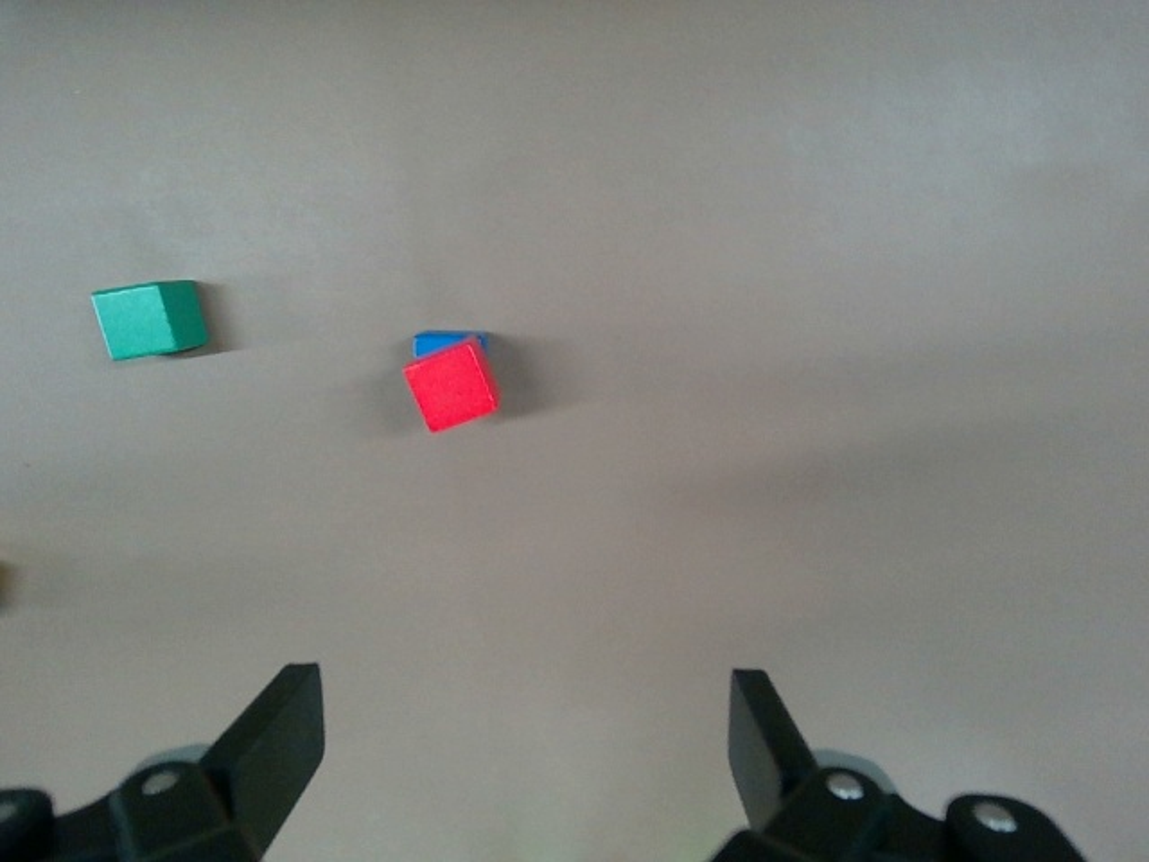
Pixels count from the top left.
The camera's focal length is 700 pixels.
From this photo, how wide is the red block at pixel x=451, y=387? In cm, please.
The real-world width of the red block at pixel x=451, y=387 is close to 5.3 cm.
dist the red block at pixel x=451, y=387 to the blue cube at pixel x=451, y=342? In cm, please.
The vector from the red block at pixel x=451, y=387 to the blue cube at pixel x=451, y=342 has a length of 5.8 cm.
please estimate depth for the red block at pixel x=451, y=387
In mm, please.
From the viewpoint of this photo, the red block at pixel x=451, y=387 is 458 mm away.
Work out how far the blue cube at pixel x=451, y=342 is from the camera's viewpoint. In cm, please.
The blue cube at pixel x=451, y=342 is at a depth of 50.3 cm.
